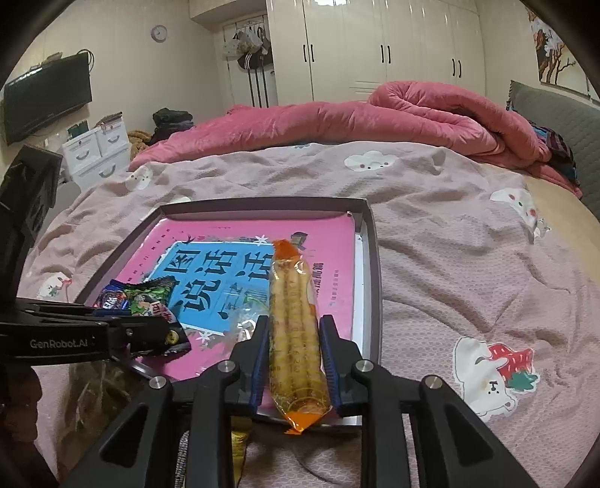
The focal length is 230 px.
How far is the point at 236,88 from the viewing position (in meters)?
2.526

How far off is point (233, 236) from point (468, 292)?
25.8cm

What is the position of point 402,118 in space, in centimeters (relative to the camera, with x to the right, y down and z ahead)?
(30.9, -42.1, 52.6)

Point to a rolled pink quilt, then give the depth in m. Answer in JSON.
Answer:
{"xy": [375, 116], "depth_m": 0.541}

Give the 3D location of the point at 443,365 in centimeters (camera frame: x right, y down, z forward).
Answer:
(10.4, 7.3, 12.8)

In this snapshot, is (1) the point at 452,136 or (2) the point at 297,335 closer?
(2) the point at 297,335

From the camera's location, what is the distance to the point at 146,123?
1569 millimetres

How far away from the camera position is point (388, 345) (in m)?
0.150

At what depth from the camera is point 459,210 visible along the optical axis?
0.240 meters

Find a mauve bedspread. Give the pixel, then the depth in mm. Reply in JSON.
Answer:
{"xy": [469, 244], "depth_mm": 187}

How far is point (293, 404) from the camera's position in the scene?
0.294 feet

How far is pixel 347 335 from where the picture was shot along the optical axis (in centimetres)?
15.8

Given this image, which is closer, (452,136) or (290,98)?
(452,136)

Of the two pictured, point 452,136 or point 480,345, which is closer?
point 480,345

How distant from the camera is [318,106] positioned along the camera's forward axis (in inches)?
22.62

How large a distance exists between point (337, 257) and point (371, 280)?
0.163 ft

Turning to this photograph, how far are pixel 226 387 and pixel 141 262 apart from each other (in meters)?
0.258

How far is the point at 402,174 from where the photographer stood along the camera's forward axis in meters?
0.328

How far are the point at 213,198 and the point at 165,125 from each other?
6.508ft

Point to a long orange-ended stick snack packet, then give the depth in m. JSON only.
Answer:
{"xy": [293, 300], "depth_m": 0.119}
